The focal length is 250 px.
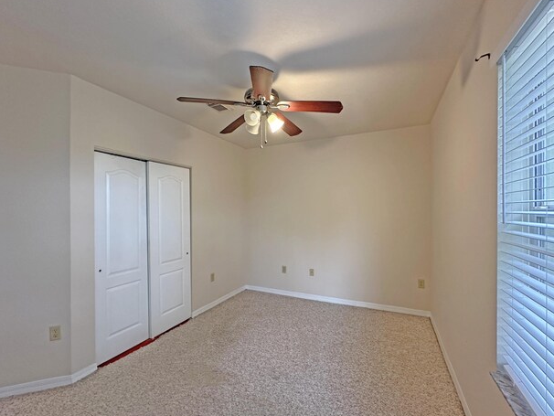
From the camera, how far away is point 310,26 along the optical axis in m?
1.47

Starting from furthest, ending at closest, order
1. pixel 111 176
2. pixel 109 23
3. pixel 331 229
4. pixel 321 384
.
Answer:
pixel 331 229, pixel 111 176, pixel 321 384, pixel 109 23

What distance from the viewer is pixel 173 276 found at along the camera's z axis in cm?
298

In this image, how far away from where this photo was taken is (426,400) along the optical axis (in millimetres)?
1807

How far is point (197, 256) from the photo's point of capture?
3.31 meters

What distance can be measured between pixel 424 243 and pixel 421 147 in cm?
124

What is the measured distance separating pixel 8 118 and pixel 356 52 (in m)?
2.61

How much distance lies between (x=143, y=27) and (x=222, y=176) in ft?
7.80

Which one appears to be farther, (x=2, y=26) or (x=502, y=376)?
(x=2, y=26)

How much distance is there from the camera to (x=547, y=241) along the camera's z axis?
2.78 feet

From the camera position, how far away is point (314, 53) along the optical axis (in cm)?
171

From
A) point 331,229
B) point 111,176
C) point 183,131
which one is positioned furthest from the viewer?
point 331,229

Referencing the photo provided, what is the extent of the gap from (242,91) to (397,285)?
3054mm

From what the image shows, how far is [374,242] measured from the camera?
347 centimetres

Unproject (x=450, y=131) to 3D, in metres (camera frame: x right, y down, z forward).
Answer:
(1.45, -0.65, 2.09)

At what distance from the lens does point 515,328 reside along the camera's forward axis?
105 cm

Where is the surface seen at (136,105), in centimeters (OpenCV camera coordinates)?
(-142, -104, 251)

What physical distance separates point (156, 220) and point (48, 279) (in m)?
1.03

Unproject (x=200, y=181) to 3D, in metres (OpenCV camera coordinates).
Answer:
(-1.04, -0.36, 3.37)

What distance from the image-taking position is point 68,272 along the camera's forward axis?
79.2 inches

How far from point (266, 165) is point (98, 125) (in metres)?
2.42

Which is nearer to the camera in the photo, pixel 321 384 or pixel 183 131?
pixel 321 384

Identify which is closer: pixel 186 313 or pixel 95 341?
pixel 95 341
